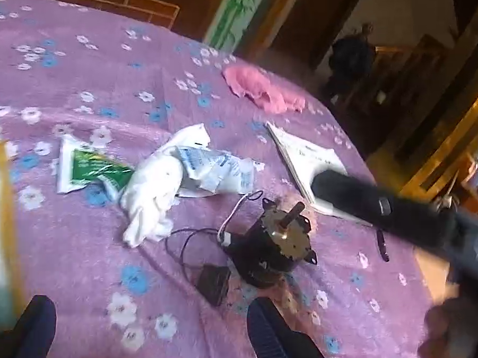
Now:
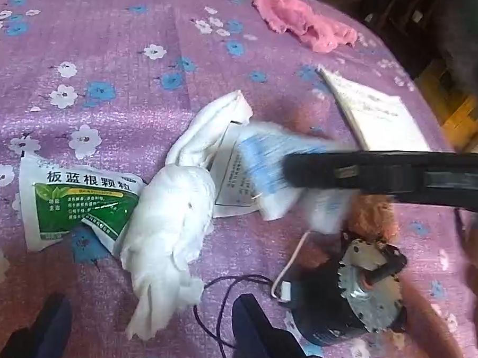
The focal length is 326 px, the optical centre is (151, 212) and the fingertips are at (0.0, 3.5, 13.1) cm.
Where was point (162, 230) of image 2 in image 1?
[150, 182]
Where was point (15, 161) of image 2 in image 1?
[54, 140]
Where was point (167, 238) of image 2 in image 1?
[153, 187]
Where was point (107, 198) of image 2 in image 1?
[116, 167]
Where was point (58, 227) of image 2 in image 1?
[84, 178]
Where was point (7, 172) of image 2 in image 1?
[46, 147]
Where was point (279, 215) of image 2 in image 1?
[224, 196]
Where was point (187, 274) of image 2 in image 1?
[163, 214]
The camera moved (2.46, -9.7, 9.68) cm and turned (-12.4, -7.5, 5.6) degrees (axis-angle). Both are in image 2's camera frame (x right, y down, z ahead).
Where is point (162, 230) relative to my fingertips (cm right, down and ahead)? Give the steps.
Match in image 1: (150, 182)
Lens distortion: small
Without the rotation = (150, 182) rotated by (12.4, 7.5, -5.6) degrees = (187, 106)
Disparity in y = 106 − 230 = -124 px
Pixels from centre = 106 − 212 = -106 px
Depth = (focal length × move down − pixels from centre × move ahead) ÷ disparity = (326 × (-9.7) − (-106) × 9.68) ÷ (-124) = (-3162.2 − (-1026.08)) ÷ (-124) = -2136.12 ÷ (-124) = 17.2 cm
Right of the camera = (x − centre x) × depth ÷ focal length = (162 − 151) × 17.2 ÷ 326 = 0.6 cm
Down from the camera = (y − centre y) × depth ÷ focal length = (230 − 212) × 17.2 ÷ 326 = 0.9 cm
Offset = (right, down, depth) − fingertips = (0.6, 0.9, 17.2) − (0.0, 3.5, 13.1) = (0.6, -2.6, 4.1) cm
Between the fingers? no
